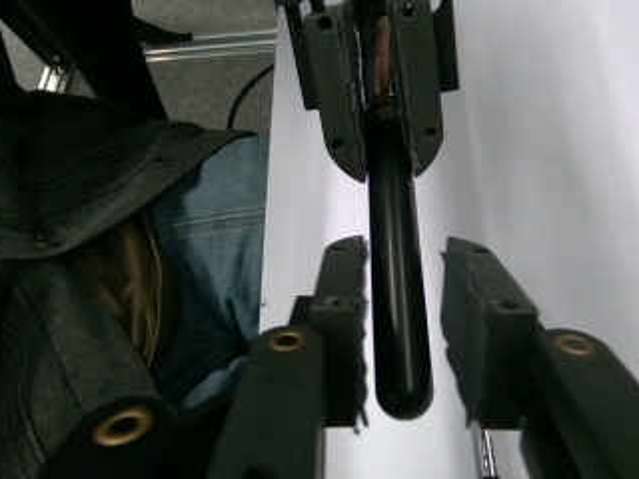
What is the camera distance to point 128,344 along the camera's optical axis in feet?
0.937

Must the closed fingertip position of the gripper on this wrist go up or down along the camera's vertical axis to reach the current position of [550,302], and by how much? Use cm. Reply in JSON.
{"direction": "down", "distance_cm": 2.1}

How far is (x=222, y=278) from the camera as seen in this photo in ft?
1.106

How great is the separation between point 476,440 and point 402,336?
0.352ft

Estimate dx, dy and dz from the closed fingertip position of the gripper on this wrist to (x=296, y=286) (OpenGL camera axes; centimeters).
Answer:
(-3.0, -1.6, -9.7)

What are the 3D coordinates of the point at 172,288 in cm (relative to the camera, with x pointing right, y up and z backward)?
(-10.4, -3.5, -32.2)

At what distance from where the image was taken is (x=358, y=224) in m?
0.214

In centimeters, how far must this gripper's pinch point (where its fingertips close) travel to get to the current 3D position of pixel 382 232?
1.1

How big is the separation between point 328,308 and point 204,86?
3.622 feet

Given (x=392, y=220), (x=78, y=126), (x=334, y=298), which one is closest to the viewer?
(x=334, y=298)

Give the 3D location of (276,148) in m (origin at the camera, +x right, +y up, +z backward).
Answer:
(-0.023, 0.050, -0.242)

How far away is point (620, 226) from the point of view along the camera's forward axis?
19.0 centimetres

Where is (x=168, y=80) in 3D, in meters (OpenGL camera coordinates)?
(-0.365, 0.389, -1.099)

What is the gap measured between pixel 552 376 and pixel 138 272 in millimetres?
293

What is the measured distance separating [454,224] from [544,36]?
136 millimetres

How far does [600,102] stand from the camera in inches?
8.59

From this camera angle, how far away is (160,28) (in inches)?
44.56

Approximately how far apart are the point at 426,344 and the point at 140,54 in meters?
0.445

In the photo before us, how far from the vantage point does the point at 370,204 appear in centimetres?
11.1

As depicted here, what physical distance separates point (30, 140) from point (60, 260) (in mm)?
122

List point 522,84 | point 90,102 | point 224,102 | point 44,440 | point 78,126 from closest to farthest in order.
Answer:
point 522,84
point 44,440
point 78,126
point 90,102
point 224,102

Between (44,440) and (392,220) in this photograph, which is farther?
(44,440)

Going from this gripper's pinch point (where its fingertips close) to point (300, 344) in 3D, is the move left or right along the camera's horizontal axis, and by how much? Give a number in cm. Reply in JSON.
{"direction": "left", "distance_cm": 2.3}

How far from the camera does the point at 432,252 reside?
20.2 centimetres

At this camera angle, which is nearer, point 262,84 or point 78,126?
point 78,126

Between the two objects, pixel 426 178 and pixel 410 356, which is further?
pixel 426 178

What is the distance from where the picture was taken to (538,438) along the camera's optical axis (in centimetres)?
6.3
